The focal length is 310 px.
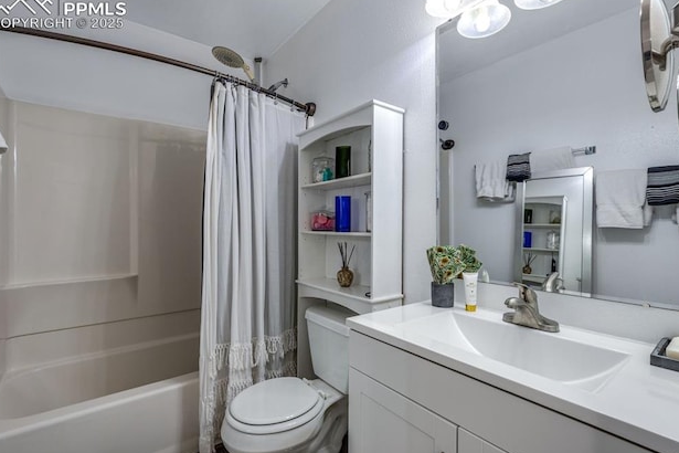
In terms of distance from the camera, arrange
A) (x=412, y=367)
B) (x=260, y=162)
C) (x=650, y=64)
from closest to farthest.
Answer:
(x=650, y=64) < (x=412, y=367) < (x=260, y=162)

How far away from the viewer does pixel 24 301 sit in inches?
71.9

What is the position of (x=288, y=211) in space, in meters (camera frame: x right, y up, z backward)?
(-0.30, 0.09, -1.87)

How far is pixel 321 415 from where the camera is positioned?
1.31 meters

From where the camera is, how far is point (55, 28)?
6.49 feet

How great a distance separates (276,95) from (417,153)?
941 millimetres

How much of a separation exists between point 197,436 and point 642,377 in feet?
6.10

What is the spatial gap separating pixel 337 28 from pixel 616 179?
1634 millimetres

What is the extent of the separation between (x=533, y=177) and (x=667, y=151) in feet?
1.08

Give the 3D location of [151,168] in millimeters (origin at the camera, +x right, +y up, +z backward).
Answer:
(-1352, 417, -2249)

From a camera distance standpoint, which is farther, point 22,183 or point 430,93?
point 22,183

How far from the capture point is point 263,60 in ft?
8.57

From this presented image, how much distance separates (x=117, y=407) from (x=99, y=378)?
0.82m

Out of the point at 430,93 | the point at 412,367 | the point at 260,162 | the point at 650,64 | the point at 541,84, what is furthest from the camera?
the point at 260,162

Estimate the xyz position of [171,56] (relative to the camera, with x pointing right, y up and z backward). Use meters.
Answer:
(-1.26, 1.28, -2.35)

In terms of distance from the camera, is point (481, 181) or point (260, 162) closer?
point (481, 181)

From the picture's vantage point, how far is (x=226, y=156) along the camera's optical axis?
63.2 inches

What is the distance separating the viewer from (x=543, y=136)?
1.06 metres

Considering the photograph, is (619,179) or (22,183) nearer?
(619,179)

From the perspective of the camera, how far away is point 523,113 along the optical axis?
3.68 feet

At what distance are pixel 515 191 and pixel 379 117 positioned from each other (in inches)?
25.1

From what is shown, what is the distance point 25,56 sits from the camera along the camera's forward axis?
1884 mm

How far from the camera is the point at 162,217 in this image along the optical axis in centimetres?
229
